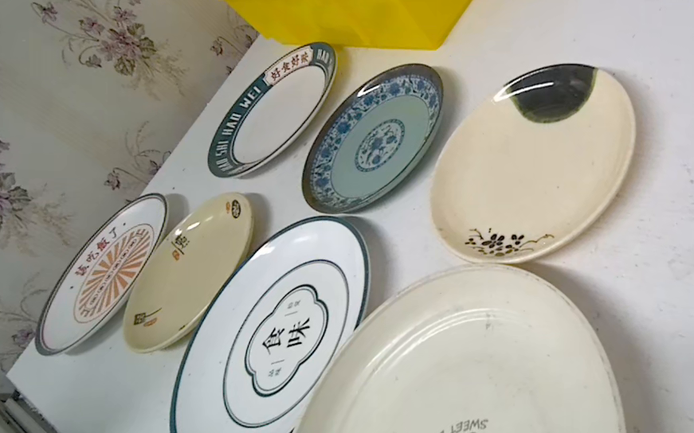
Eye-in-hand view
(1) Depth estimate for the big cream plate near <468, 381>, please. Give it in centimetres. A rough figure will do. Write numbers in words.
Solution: Thirty centimetres
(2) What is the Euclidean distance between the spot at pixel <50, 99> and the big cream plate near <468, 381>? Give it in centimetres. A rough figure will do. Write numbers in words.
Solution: Sixty-nine centimetres
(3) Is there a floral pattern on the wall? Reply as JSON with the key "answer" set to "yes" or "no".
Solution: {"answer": "yes"}
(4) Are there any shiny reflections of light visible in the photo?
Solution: Yes, light glints off some of the glossy plates.
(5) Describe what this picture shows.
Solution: Several decorated plates are laid out on a white surface, with a bright yellow object at the top and floral wallpaper on the left.
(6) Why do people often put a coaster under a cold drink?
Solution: It keeps moisture from the glass from marking the table.
